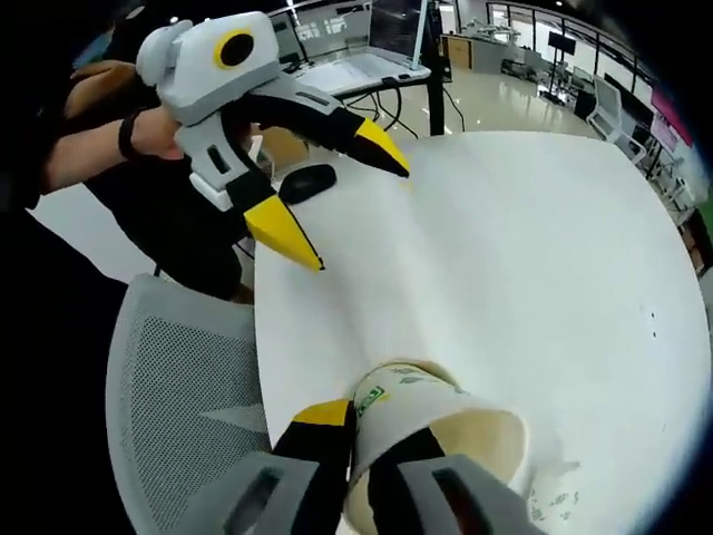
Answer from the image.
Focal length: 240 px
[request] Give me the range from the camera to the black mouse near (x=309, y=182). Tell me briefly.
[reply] Relative to the camera, the black mouse near (x=309, y=182) sits at a depth of 34.9 centimeters.
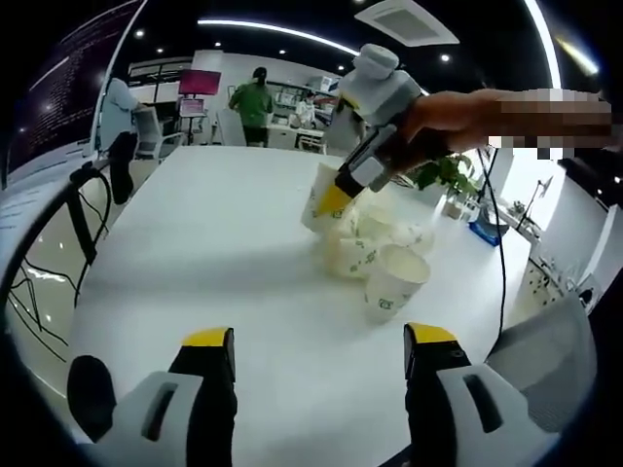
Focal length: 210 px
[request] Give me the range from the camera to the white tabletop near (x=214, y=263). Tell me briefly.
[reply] Relative to the camera, the white tabletop near (x=214, y=263) sits at a depth of 26.9 centimeters.
